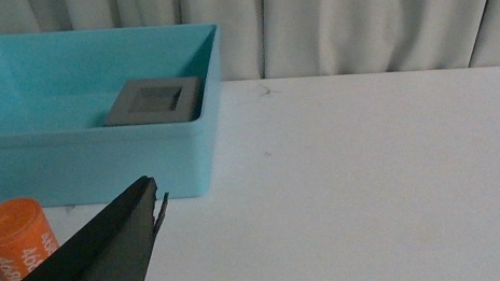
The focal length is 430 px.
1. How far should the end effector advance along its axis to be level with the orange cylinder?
Approximately 5.5 inches
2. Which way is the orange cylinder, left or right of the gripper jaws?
Left
